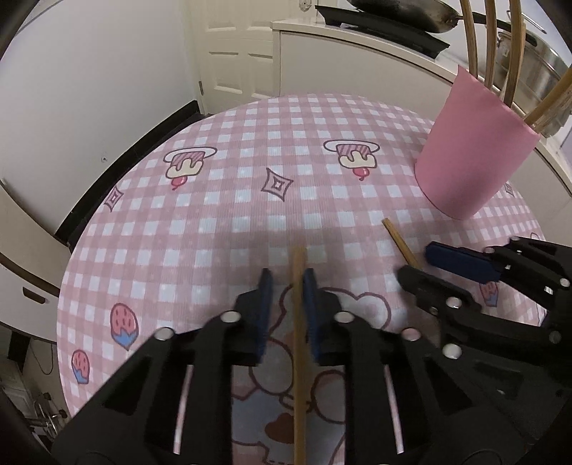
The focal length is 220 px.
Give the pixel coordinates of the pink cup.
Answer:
(471,157)

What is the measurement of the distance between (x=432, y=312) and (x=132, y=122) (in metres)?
1.553

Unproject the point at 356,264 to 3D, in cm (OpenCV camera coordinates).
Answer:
(4.4, 2.8, 13.5)

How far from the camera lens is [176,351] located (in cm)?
6.0

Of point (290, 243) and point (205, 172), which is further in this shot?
point (205, 172)

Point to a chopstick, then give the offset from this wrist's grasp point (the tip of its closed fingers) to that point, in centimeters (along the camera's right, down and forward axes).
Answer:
[298,343], offset (0.6, 3.3, -2.1)

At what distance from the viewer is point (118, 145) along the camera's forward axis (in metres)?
1.020

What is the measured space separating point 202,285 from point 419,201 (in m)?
0.176

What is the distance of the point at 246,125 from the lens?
0.687ft

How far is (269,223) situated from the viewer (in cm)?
15.0

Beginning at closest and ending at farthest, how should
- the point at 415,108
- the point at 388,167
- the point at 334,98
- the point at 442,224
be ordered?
1. the point at 442,224
2. the point at 388,167
3. the point at 334,98
4. the point at 415,108

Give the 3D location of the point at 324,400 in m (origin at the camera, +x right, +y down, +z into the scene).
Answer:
(0.020, 0.099, 0.091)

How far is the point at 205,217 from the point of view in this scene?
151mm

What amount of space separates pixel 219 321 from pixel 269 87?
1.219 m

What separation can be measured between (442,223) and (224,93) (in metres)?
1.441

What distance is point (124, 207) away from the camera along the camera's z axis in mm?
155

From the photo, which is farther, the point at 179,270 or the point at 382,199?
the point at 382,199

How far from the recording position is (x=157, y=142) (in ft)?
4.168

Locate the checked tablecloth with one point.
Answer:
[222,200]

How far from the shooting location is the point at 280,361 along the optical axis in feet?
0.340
